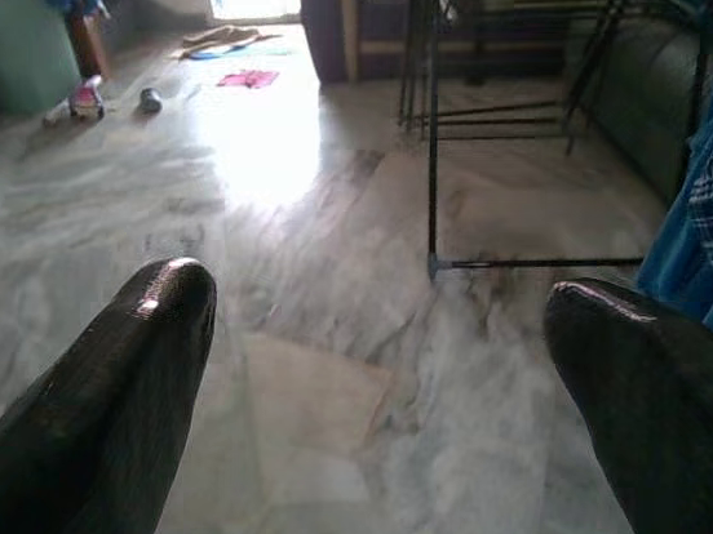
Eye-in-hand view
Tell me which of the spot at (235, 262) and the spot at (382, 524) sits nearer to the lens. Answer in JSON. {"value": "spot at (382, 524)"}
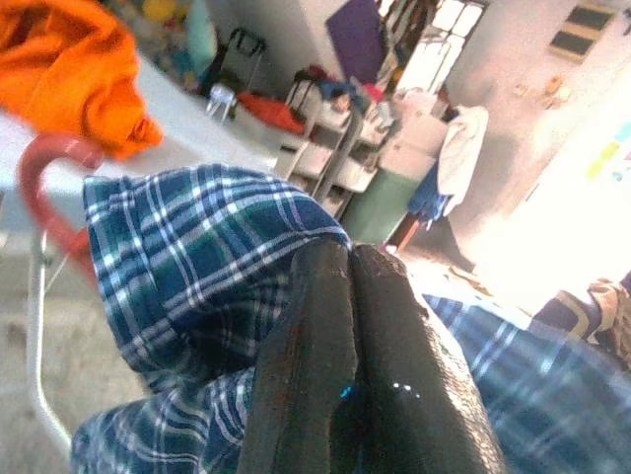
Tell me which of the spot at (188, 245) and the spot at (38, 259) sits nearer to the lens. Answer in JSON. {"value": "spot at (188, 245)"}
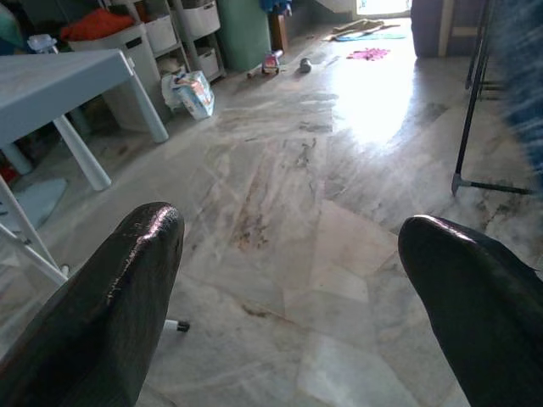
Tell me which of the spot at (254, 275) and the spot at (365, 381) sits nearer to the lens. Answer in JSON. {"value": "spot at (365, 381)"}
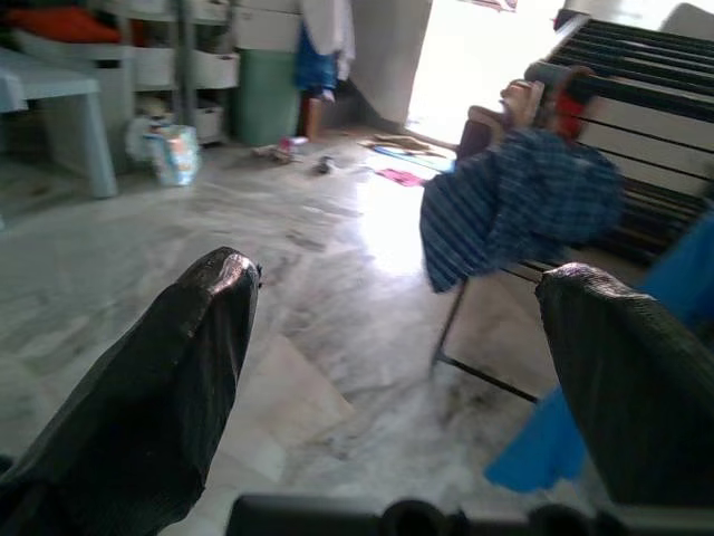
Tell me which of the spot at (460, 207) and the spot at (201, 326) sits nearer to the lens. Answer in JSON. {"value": "spot at (201, 326)"}
